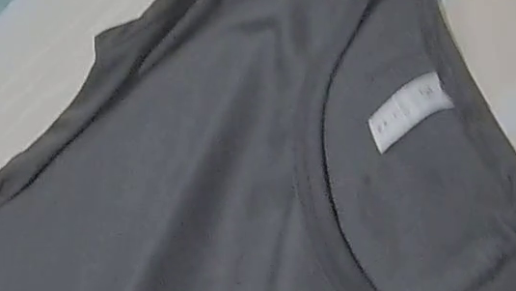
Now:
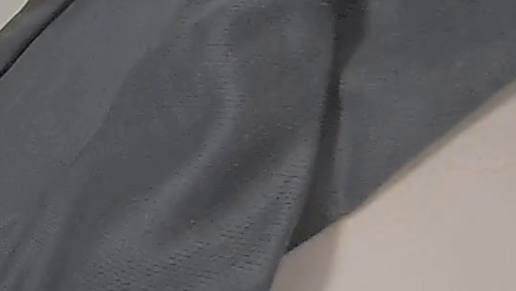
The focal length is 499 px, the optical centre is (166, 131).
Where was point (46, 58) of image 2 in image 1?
[64, 177]
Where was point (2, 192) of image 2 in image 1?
[25, 289]
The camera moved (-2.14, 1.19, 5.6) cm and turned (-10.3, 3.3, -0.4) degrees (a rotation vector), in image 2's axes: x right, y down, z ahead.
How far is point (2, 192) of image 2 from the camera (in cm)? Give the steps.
In image 1: (25, 289)
Lens distortion: too large to triangulate
Estimated depth: about 24.5 cm
